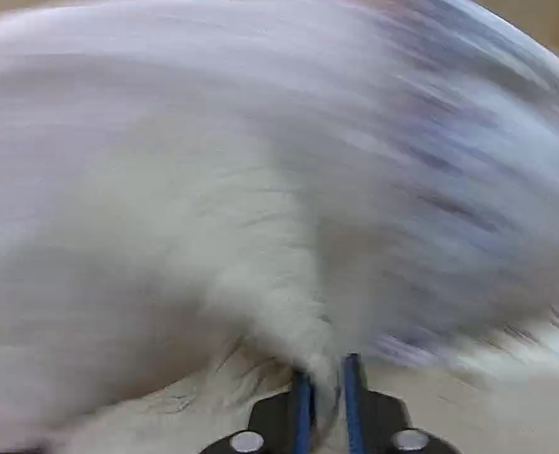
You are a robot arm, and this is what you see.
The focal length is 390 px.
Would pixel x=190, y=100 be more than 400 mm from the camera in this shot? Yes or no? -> No
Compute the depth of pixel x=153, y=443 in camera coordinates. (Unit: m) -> 0.251 m
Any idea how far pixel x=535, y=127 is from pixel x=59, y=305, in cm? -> 40.4 cm
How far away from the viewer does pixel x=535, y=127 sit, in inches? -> 11.6 in
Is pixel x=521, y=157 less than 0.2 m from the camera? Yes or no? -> No
